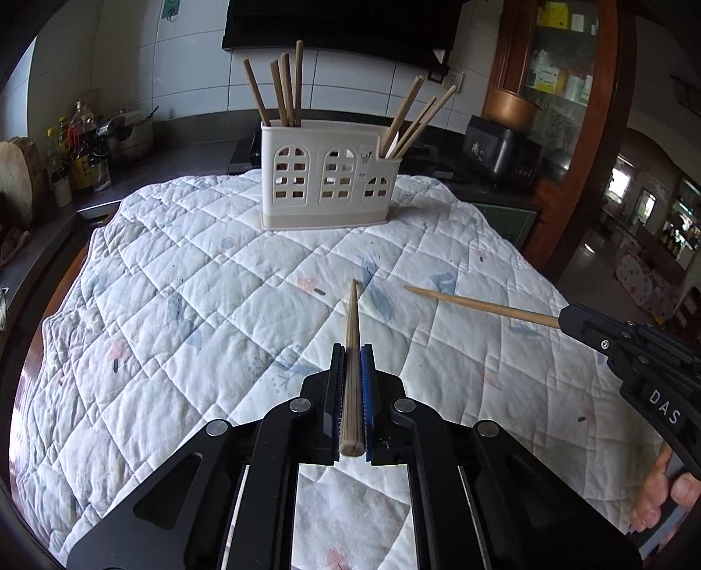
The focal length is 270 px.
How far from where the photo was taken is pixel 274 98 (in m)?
0.836

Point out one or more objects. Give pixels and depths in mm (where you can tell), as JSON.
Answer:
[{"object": "cream holder", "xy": [329, 182], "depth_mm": 341}, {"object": "wooden chopstick", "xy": [351, 319]}, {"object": "wooden cabinet", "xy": [569, 131]}, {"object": "white quilted cloth", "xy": [175, 307], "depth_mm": 229}]

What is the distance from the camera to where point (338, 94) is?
2.943ft

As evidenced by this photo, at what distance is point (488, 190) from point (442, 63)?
62.0 cm

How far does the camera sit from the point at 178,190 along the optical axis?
1.393 feet

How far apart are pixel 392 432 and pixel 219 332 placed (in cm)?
20.2

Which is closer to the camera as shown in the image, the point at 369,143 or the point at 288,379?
the point at 288,379

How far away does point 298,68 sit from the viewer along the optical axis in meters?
0.216

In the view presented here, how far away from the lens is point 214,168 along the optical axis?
597mm

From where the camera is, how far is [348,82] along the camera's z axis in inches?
34.17

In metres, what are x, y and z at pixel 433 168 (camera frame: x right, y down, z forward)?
(0.272, -0.393, 0.833)

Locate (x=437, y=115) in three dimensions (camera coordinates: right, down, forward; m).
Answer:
(0.393, -0.794, 1.050)

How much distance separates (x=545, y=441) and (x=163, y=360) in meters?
0.350

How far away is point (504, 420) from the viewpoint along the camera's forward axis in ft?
0.616

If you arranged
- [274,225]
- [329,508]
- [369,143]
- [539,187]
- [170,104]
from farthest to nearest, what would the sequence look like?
[539,187]
[170,104]
[274,225]
[369,143]
[329,508]

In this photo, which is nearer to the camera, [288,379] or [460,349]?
[288,379]

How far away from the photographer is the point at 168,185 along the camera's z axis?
0.445 m

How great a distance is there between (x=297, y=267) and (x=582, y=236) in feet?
4.285
